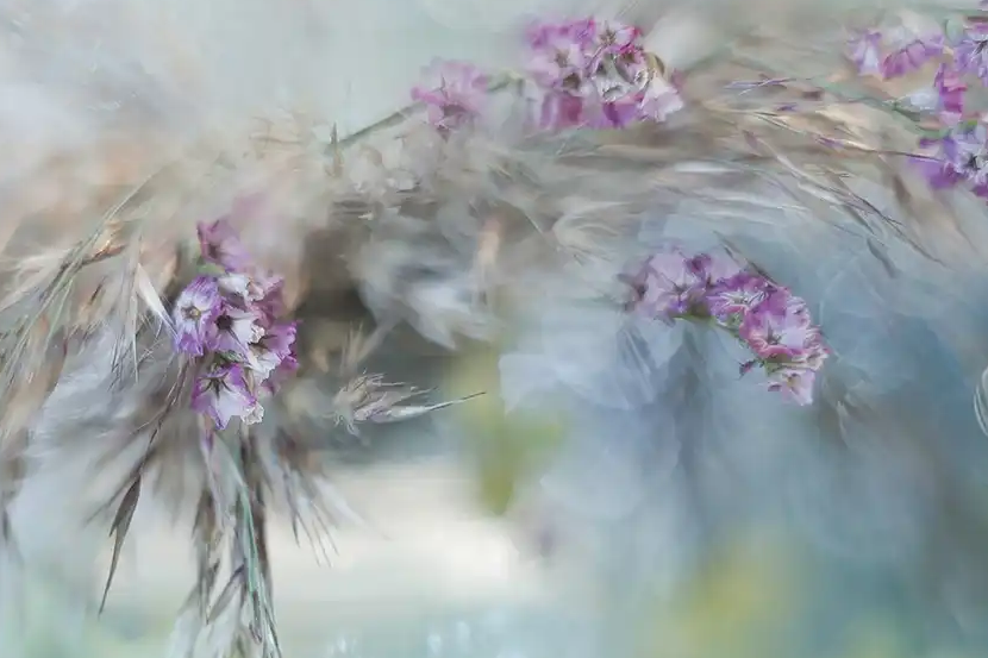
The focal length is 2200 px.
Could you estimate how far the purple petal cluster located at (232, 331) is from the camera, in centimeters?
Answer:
34.6 centimeters.
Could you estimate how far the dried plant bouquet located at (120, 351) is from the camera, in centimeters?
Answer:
34.8 centimeters.
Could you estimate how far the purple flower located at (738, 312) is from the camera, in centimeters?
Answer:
36.2 centimeters.
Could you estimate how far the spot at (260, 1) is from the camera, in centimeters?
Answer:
36.1 centimeters.
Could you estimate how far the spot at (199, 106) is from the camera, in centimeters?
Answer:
36.0 centimeters.
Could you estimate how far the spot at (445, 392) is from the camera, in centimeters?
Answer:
35.9 centimeters.
